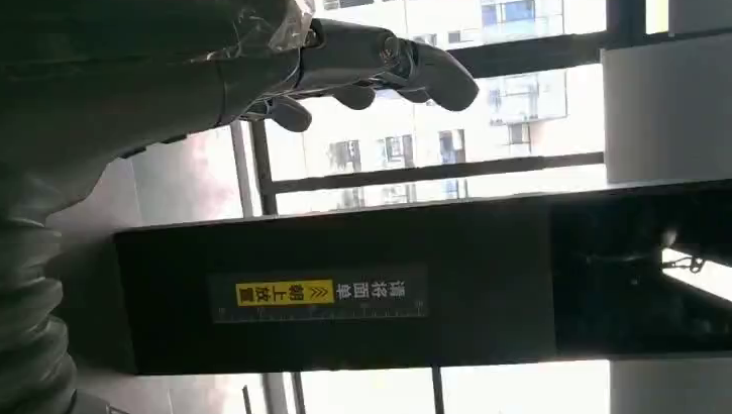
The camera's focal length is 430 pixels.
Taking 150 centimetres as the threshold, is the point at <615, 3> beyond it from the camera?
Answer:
Yes.
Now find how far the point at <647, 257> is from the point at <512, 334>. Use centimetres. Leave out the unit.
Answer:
12.3
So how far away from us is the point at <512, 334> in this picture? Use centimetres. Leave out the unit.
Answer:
36.5
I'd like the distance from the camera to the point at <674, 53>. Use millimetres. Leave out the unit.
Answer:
1805
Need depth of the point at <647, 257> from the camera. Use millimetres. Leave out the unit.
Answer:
344
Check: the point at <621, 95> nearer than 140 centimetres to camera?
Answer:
No.
